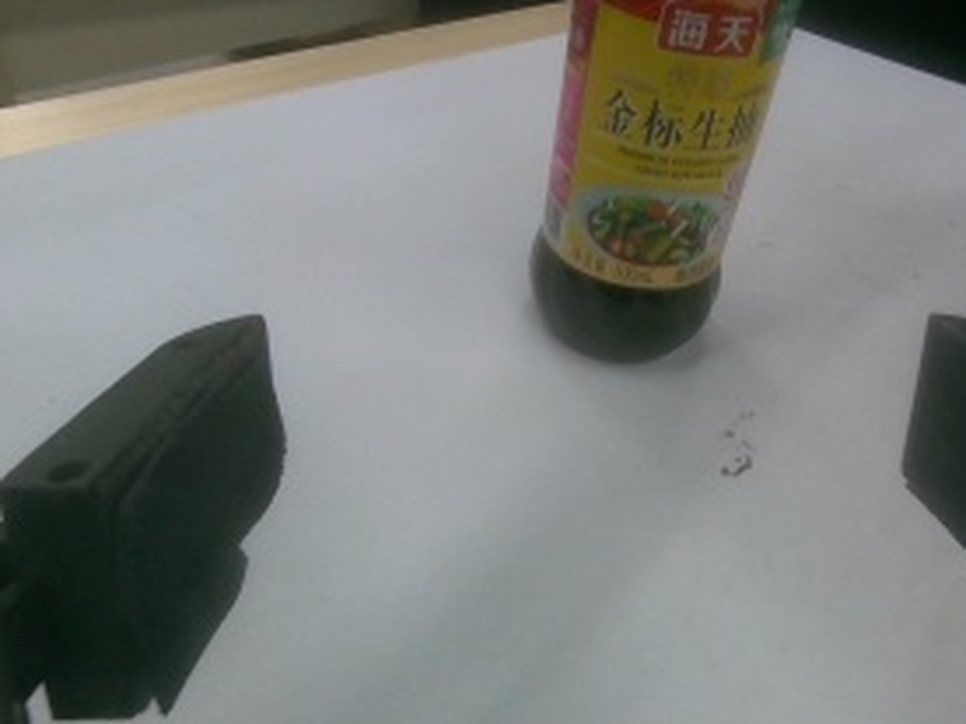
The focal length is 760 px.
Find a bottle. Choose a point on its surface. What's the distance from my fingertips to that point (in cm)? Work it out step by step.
Where the fingertips would meet: pixel (579, 355), depth ≈ 11.4 cm
Bottle: pixel (659, 131), depth ≈ 20.4 cm
Forward = object depth - fingertip depth = 20.4 - 11.4 = 9.0 cm
Right of the fingertips ≈ 2.9 cm
Down from the fingertips ≈ -5.4 cm
Straight-line distance = sqrt(forward^2 + right^2 + down^2) = sqrt(9.0^2 + 2.9^2 + (-5.4)^2) = 10.9 cm
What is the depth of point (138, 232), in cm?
29.1
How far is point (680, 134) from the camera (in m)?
0.204
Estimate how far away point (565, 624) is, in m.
0.184
